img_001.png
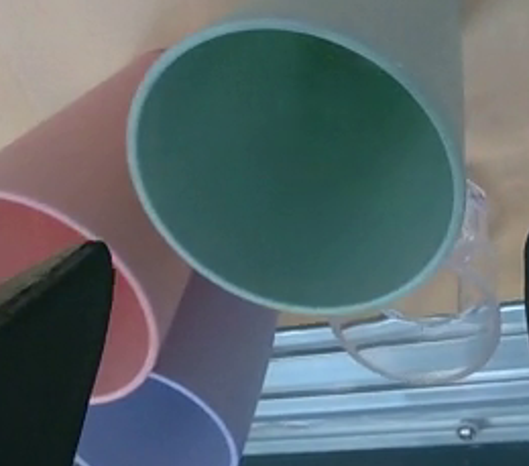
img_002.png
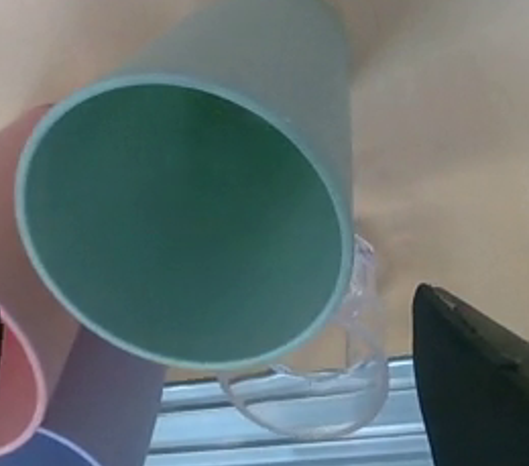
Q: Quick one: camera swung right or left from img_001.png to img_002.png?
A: right
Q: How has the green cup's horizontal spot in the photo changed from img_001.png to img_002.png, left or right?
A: left
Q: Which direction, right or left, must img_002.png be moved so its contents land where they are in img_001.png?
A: right
